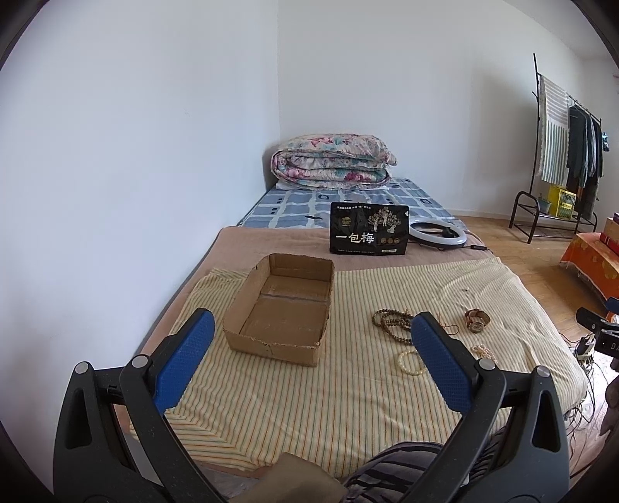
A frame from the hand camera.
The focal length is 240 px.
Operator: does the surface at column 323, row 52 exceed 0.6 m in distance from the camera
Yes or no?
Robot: yes
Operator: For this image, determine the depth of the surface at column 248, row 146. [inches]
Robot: The depth is 41.7 in.
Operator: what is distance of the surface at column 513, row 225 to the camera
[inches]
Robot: 66.8 in.
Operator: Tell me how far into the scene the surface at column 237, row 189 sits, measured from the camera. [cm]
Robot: It's about 98.2 cm away.
